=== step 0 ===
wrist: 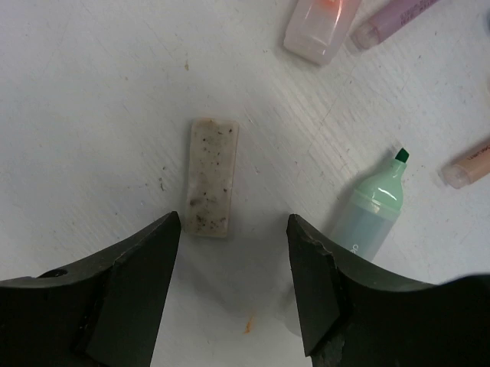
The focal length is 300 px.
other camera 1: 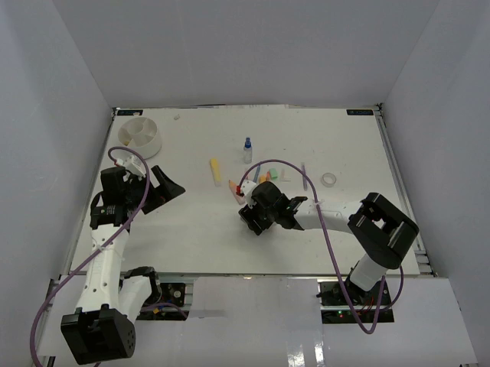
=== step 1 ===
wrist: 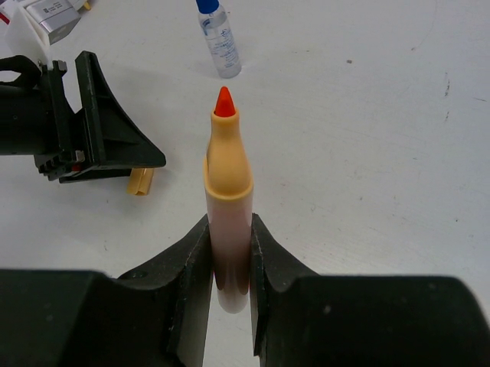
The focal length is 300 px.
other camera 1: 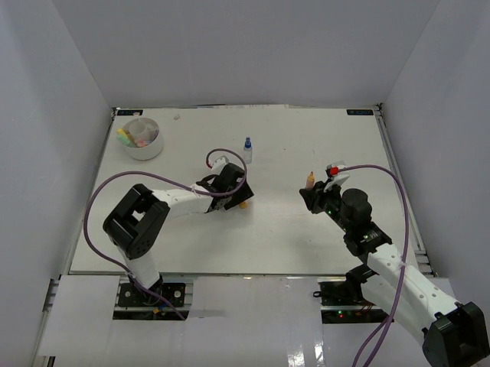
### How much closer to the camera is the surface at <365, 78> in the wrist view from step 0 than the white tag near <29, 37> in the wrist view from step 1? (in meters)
0.119

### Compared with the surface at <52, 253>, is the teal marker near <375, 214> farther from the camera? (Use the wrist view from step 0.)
no

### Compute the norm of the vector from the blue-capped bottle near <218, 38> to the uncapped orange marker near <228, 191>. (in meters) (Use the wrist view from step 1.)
0.307

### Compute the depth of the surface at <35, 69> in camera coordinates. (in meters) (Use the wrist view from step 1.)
0.259

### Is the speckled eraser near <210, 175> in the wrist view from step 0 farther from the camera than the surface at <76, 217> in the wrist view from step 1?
no

